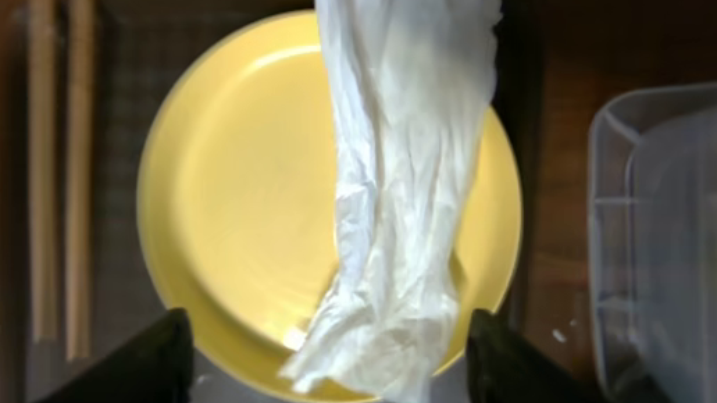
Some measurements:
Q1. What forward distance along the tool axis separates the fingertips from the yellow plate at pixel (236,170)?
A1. 15 cm

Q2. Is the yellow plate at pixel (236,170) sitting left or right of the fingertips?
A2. left

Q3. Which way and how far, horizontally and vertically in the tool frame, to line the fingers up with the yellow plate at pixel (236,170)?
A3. left by 5 cm, then down by 2 cm

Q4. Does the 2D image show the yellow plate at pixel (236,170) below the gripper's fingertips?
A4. no

